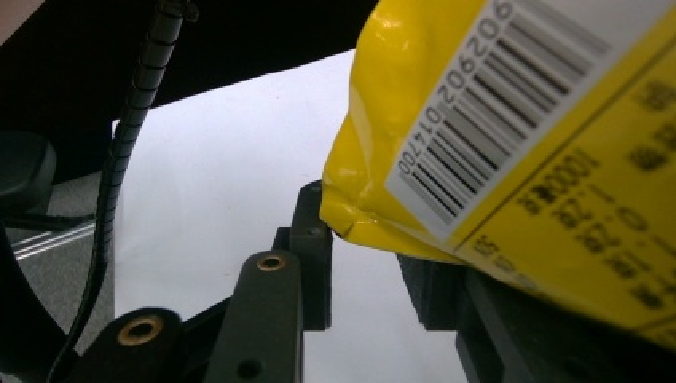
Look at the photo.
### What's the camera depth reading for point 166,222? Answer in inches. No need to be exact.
about 11in

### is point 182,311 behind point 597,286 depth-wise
yep

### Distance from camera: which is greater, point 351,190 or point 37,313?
point 37,313

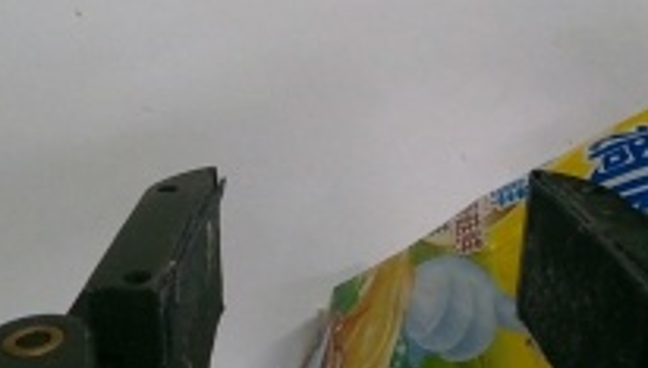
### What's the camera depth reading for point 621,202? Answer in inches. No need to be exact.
about 4in

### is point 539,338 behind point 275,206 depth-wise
nope

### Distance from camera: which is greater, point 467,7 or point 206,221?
point 467,7

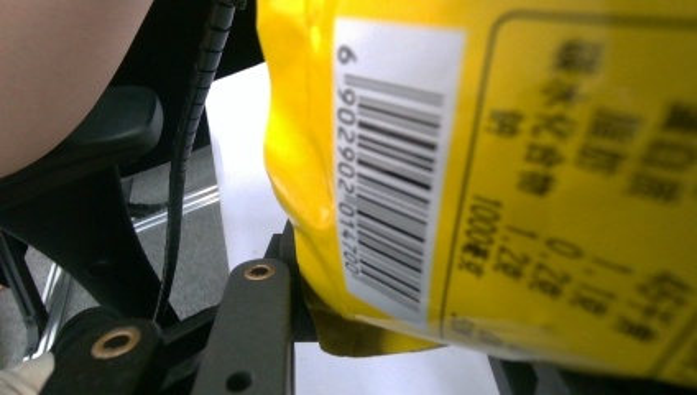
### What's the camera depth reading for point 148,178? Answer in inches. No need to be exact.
about 54in

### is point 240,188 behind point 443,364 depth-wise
yep

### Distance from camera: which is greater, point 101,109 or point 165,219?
point 165,219

